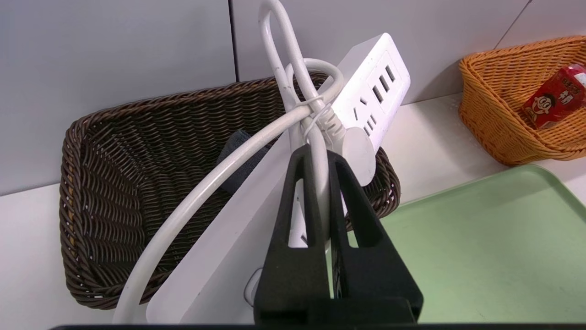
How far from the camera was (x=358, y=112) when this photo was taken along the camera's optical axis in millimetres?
223

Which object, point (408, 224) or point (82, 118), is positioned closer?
point (82, 118)

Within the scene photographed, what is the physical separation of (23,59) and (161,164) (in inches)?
6.52

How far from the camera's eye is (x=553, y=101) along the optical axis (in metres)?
0.44

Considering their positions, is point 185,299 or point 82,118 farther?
point 82,118

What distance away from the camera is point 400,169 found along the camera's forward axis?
0.43 meters

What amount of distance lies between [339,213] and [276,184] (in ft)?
0.19

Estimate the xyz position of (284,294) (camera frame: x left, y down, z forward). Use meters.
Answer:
(0.003, 0.038, 0.088)

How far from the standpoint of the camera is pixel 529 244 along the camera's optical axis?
372 mm

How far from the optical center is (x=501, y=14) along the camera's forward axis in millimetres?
403

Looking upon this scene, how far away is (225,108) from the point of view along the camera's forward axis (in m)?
0.35

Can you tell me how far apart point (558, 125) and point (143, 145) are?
0.64m

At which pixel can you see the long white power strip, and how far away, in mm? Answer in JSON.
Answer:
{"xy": [371, 85], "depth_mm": 241}

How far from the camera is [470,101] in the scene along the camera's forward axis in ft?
1.46

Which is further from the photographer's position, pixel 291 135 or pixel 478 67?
pixel 478 67

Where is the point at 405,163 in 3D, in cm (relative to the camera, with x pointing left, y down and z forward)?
(-16.7, -0.5, 43.5)

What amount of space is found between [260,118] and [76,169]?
0.20 metres

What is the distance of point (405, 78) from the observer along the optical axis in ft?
0.92
